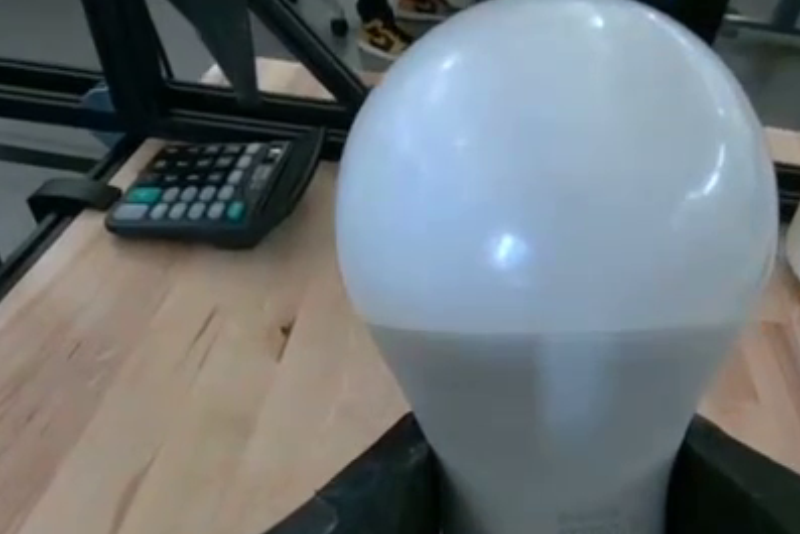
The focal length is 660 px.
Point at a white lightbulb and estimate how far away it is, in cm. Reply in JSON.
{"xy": [553, 279], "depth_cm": 6.6}
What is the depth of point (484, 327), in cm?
6.9
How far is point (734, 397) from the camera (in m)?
0.431
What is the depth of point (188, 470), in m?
0.355
